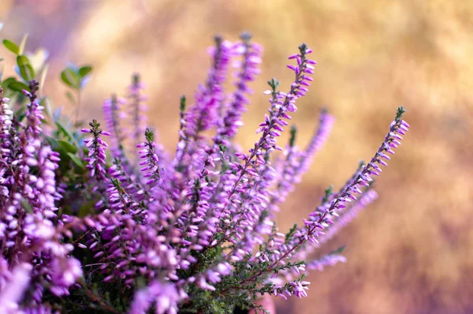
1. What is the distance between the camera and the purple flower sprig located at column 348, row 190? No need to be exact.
31 centimetres.
